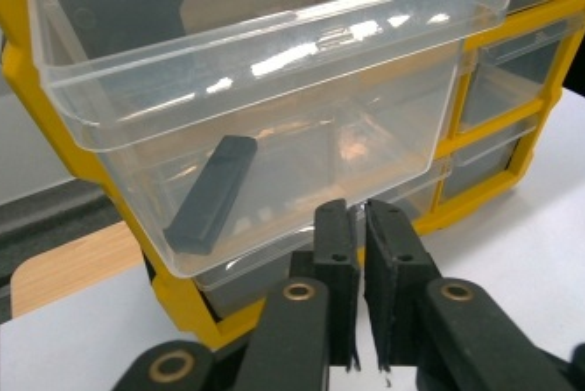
> Length of the flat black bar (inches)? Reply in plain English.
1.8 inches or so.
> Looking at this photo, what's the depth of the flat black bar (inches)? Reply in plain English.
It's about 4.7 inches away.
